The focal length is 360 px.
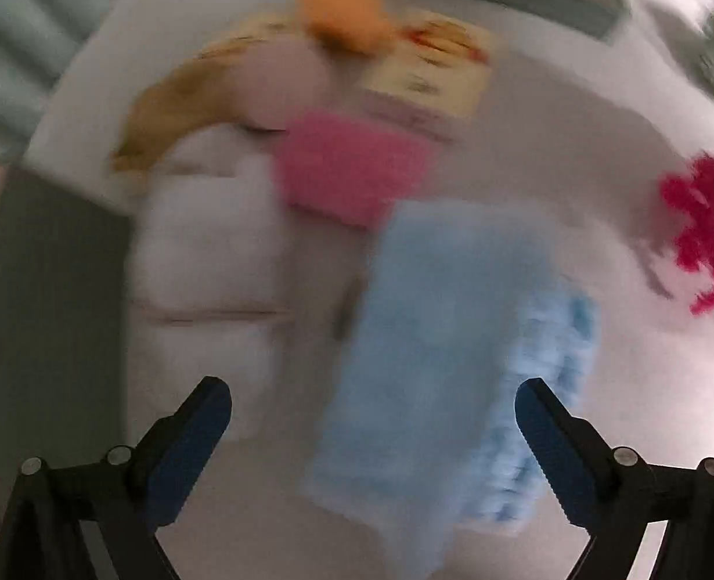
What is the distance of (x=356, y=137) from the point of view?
0.491ft

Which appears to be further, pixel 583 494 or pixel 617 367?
pixel 617 367

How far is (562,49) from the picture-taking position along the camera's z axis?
0.17 meters

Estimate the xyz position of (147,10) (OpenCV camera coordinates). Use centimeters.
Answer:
(-18.5, -23.6, 19.7)

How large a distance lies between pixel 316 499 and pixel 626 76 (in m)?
0.32

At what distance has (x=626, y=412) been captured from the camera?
13.8cm

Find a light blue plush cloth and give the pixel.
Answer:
(444, 335)

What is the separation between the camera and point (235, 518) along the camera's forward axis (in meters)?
0.14

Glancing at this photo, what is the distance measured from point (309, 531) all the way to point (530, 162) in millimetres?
210

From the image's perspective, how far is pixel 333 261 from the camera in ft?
0.52

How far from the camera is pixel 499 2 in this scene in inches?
6.56

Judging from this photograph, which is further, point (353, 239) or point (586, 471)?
point (353, 239)

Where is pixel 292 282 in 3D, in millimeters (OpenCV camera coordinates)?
(-29, -3, 157)

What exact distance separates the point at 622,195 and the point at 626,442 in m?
0.13

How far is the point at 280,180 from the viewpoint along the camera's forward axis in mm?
152

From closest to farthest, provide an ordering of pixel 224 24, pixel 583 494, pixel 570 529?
pixel 583 494, pixel 570 529, pixel 224 24

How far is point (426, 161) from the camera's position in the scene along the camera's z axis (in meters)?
0.15

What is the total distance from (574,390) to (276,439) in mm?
137
